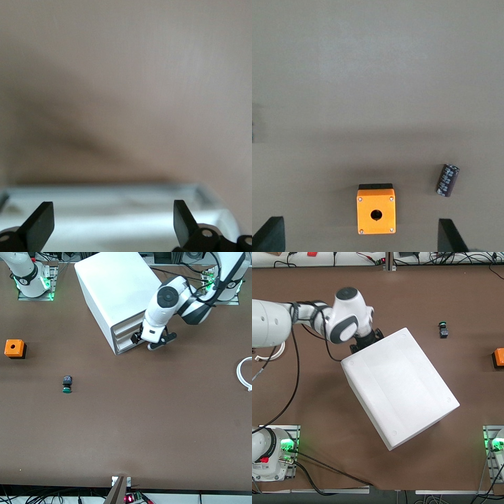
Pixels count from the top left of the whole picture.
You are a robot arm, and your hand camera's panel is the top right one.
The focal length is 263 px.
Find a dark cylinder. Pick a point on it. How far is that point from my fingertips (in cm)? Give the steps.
Where the fingertips would meet: at (363, 225), depth ≈ 16.4 cm
Dark cylinder: at (448, 179), depth ≈ 52.7 cm
Forward = object depth - fingertip depth = 52.7 - 16.4 = 36.3 cm
Right of the fingertips ≈ 14.7 cm
Down from the fingertips ≈ 4.1 cm
Straight-line distance = √(forward² + right² + down²) = √(36.3² + 14.7² + 4.1²) = 39.4 cm
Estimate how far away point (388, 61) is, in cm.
50.7
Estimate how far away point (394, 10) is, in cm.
49.1
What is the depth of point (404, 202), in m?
0.56
